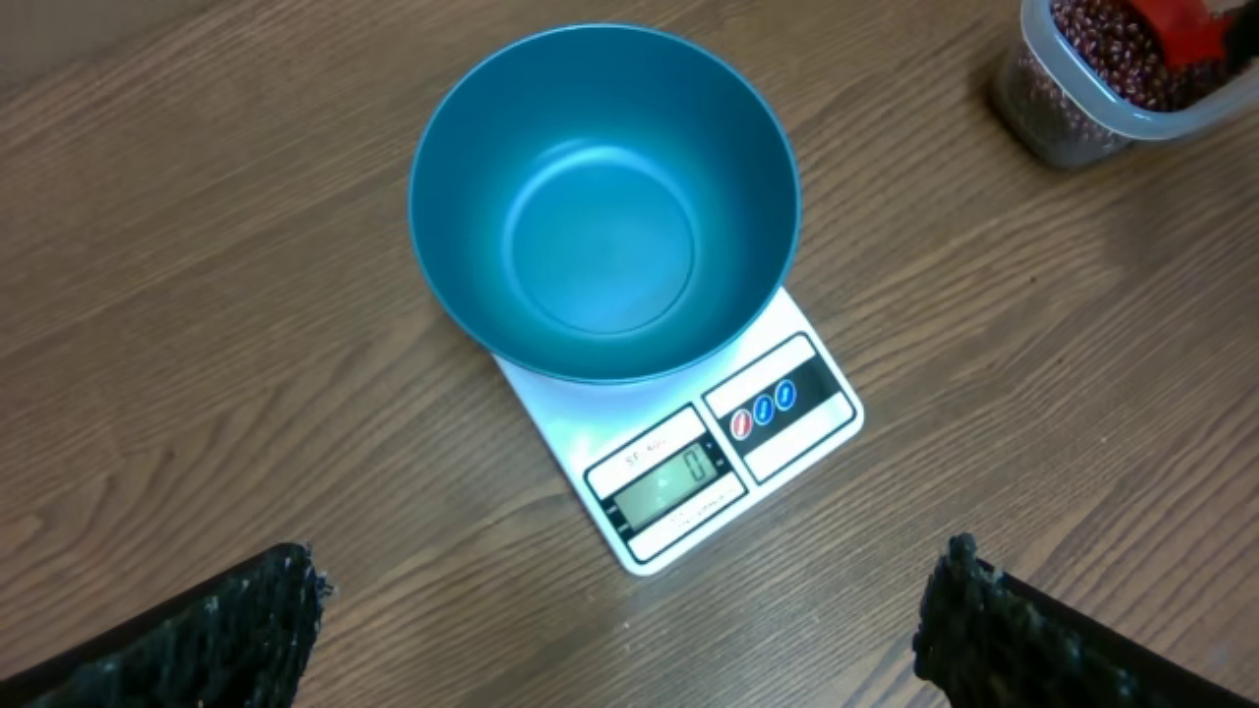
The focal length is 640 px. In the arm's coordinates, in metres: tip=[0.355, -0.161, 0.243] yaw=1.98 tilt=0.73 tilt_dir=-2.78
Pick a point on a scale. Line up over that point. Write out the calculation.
Scale: at (679, 445)
Spot straight below the gripper: (609, 549)
Offset right in the image ≈ 0.035 m
Offset up in the image ≈ 0.051 m
Image right, in the arm's axes = (cos(yaw), sin(yaw)) = (cos(1.98), sin(1.98)) = (-0.398, 0.917)
Image up, in the arm's axes = (-sin(yaw), cos(yaw)) = (-0.917, -0.398)
Move = offset right × image right + offset up × image up = 0.035 × (-0.398, 0.917) + 0.051 × (-0.917, -0.398) = (-0.061, 0.012) m
New position = tip + move = (0.355, -0.161) + (-0.061, 0.012) = (0.294, -0.149) m
Distance to move = √((-0.061)² + 0.012²) = 0.062 m
Lined up before the move (within 0.02 m)? 0.062 ≥ 0.02, so no
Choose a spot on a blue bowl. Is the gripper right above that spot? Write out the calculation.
Blue bowl: at (604, 179)
Spot straight below the gripper: (609, 549)
Offset right in the image ≈ -0.006 m
Offset up in the image ≈ 0.190 m
Image right, in the arm's axes = (cos(yaw), sin(yaw)) = (cos(1.98), sin(1.98)) = (-0.398, 0.917)
Image up, in the arm's axes = (-sin(yaw), cos(yaw)) = (-0.917, -0.398)
Move = offset right × image right + offset up × image up = -0.006 × (-0.398, 0.917) + 0.190 × (-0.917, -0.398) = (-0.172, -0.081) m
New position = tip + move = (0.355, -0.161) + (-0.172, -0.081) = (0.183, -0.242) m
Distance to move = √((-0.172)² + (-0.081)²) = 0.190 m
Lined up (within 0.02 m)? 0.190 ≥ 0.02, so no
